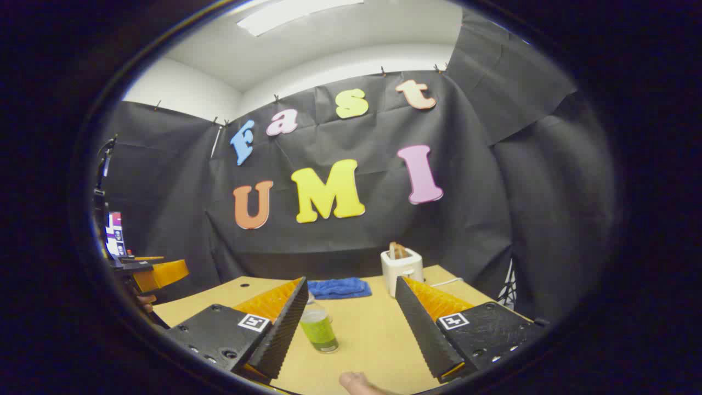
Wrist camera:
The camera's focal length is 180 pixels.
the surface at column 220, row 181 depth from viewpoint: 1.100 meters
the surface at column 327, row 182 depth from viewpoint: 0.877 meters
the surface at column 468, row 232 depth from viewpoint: 0.687 meters
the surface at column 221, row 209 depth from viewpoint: 1.035 meters
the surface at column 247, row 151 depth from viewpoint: 1.098 meters
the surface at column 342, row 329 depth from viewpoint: 0.372 meters
